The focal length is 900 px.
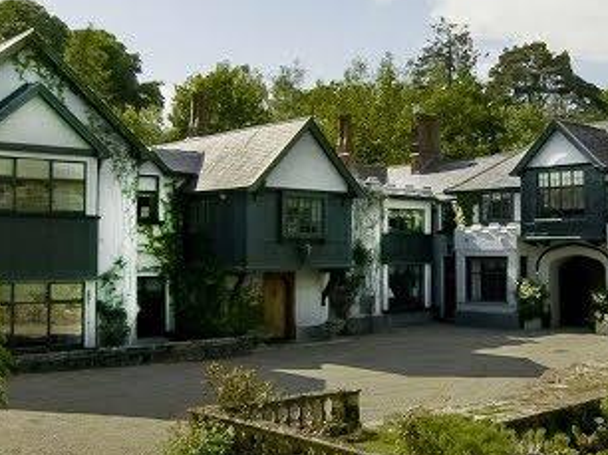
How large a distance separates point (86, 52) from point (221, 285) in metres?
31.5

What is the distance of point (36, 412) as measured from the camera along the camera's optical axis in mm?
18622

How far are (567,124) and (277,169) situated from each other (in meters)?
12.0

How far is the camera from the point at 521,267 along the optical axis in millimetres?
36867

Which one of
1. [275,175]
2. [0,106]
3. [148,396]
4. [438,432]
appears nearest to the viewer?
[438,432]

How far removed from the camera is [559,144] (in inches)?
1372

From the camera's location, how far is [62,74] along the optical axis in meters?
26.3

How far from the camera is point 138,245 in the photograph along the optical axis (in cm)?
2906

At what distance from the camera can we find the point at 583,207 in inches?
1342

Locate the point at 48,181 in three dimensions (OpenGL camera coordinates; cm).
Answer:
(-712, 130, -2578)

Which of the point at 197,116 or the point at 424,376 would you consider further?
the point at 197,116

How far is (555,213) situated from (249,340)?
13871 millimetres

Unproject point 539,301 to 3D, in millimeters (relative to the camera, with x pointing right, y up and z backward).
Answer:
(9517, -2969, -35787)

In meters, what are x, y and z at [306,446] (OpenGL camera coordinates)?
(0.06, -3.16, -13.18)

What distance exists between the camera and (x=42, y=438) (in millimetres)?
16057

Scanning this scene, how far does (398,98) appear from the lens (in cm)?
6470

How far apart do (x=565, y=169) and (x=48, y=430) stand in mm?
24090

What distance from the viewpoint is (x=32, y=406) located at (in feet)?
63.4

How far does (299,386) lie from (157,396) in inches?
135

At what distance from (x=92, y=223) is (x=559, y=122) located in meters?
18.4

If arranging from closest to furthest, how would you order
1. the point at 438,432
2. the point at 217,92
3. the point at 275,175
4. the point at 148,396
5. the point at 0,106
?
the point at 438,432
the point at 148,396
the point at 0,106
the point at 275,175
the point at 217,92

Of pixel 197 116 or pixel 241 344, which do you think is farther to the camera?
pixel 197 116

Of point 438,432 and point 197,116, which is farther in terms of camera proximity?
point 197,116
